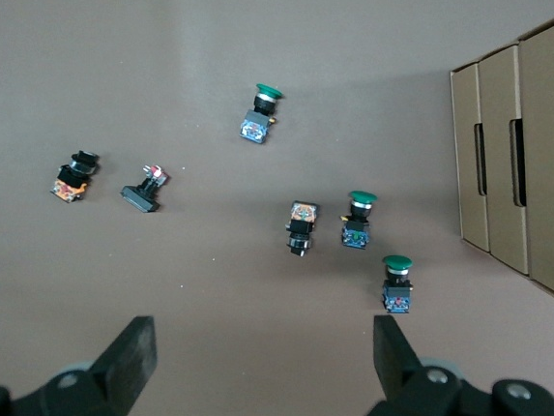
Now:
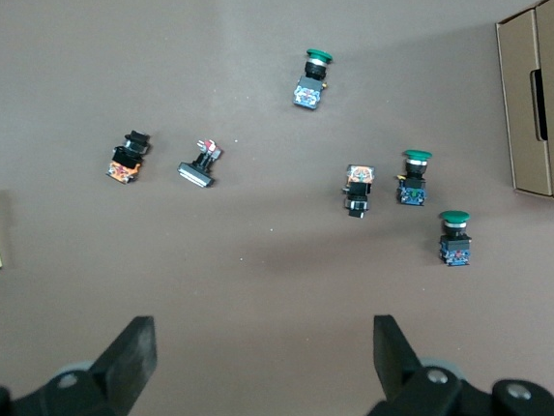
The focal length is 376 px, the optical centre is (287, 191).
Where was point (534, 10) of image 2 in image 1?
[477, 64]
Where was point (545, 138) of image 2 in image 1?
[485, 194]
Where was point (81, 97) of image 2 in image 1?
[35, 112]
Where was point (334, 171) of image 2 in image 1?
[279, 206]
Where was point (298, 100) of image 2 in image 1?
[244, 133]
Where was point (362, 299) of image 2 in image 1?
[300, 338]
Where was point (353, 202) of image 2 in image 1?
[293, 240]
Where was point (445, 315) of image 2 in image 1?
hidden
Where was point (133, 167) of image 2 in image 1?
[79, 187]
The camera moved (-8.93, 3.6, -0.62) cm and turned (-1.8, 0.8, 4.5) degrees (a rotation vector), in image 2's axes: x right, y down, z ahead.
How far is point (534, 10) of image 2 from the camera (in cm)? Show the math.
Same point in image 1: (477, 64)
Lens distortion: small
Without the rotation = (477, 64) rotated by (1.8, -0.8, -4.5) degrees = (462, 37)
Parallax in x = 462 − 534 = -72 px
Pixels from centre = 462 − 287 = 175 px
Depth = (focal length × move right − pixels from centre × move ahead) ÷ parallax = (376 × (-8.93) − 175 × (-0.62)) ÷ (-72) = (-3357.68 − (-108.5)) ÷ (-72) = -3249.18 ÷ (-72) = 45.1 cm
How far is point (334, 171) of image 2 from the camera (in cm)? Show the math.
Same point in image 1: (279, 206)
Lens distortion: small
Without the rotation = (279, 206) rotated by (1.8, -0.8, -4.5) degrees = (274, 195)
Parallax in x = 274 − 334 = -60 px
Pixels from centre = 274 − 287 = -13 px
Depth = (focal length × move right − pixels from centre × move ahead) ÷ parallax = (376 × (-8.93) − (-13) × (-0.62)) ÷ (-60) = (-3357.68 − 8.06) ÷ (-60) = -3365.74 ÷ (-60) = 56.1 cm
